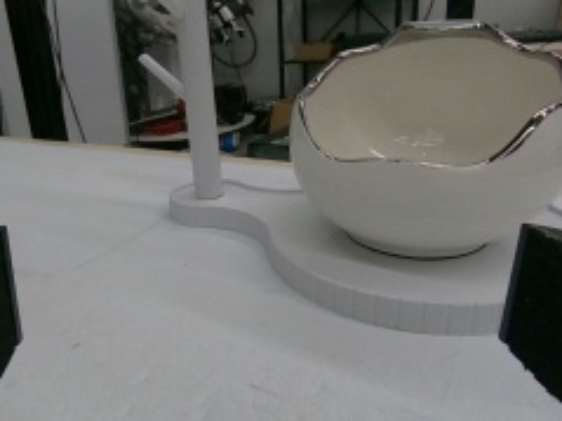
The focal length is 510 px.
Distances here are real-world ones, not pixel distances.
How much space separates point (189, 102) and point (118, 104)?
2.537 meters

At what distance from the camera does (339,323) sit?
232 millimetres

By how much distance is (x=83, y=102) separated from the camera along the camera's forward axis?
2.472m

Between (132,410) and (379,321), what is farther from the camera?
(379,321)

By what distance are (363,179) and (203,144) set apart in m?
0.145

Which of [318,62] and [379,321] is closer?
[379,321]

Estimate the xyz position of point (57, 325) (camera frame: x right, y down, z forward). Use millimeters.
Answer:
(-107, 55, 230)

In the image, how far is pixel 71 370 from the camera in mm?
200

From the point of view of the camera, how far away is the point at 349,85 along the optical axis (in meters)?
0.302

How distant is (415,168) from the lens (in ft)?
0.718

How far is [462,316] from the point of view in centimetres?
22.3

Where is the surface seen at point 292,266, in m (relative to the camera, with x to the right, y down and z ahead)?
(0.005, 0.028, 0.258)

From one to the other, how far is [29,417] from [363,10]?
3.176 metres

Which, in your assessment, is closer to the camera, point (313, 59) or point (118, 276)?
point (118, 276)

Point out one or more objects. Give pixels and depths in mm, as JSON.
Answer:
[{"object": "white eggshell-shaped bowl", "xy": [433, 144], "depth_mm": 310}]

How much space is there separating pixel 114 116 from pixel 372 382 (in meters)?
2.699

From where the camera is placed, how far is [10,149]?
58.0cm

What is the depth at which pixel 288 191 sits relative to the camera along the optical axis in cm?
36.1
